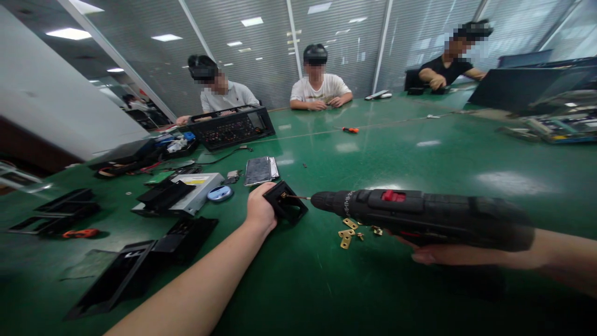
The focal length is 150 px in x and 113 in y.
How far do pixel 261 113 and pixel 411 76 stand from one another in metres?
1.77

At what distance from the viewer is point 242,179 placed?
0.47 meters

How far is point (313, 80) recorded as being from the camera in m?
1.27

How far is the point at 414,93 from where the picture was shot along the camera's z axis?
44.08 inches

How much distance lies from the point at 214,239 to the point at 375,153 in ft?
1.78

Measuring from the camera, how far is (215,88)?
120.1 centimetres

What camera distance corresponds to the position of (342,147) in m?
0.56

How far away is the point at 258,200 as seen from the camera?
25.1cm

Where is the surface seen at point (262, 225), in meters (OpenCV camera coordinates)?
(-0.065, 0.117, 0.244)

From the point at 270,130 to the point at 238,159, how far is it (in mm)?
295

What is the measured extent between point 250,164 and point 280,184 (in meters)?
0.27

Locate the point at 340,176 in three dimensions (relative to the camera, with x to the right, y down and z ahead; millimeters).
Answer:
(113, 13, 410)

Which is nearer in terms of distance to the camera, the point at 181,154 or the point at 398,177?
the point at 398,177

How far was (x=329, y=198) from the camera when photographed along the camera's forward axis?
0.19 meters

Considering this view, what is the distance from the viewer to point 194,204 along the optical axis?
1.203 ft

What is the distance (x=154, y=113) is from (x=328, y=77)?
746.4 centimetres

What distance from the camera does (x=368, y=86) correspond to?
240.2cm

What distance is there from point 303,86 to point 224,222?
61.67 inches

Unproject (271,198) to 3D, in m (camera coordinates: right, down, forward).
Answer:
(-0.054, 0.062, 0.264)
